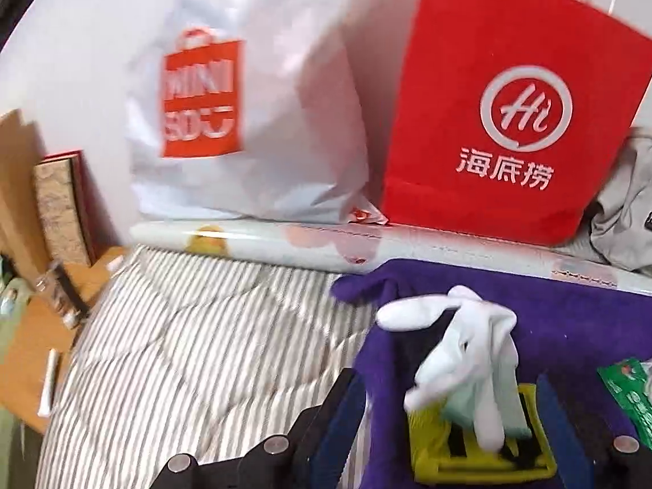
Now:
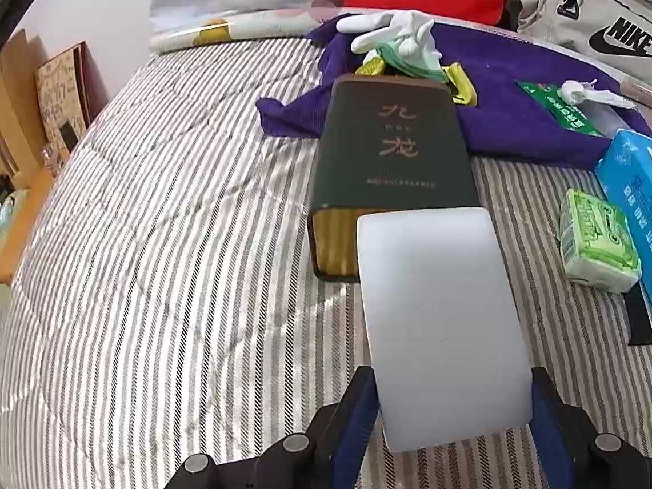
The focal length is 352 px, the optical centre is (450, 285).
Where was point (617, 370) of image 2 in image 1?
out of view
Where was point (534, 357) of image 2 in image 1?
out of view
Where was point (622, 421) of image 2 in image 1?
out of view
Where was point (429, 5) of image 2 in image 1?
[493, 218]
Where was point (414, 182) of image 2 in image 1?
out of view
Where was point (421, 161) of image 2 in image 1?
out of view
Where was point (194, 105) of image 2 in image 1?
[194, 405]
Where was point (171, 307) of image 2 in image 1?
out of view
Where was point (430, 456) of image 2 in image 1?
out of view
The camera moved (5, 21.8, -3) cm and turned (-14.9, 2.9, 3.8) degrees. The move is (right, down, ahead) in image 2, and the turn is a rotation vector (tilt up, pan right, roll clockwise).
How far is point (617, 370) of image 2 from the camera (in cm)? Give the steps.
Match in image 1: out of view, so can't triangulate
Depth ≈ 20.7 cm
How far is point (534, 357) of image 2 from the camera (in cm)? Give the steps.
Match in image 1: out of view, so can't triangulate
Depth ≈ 19.7 cm
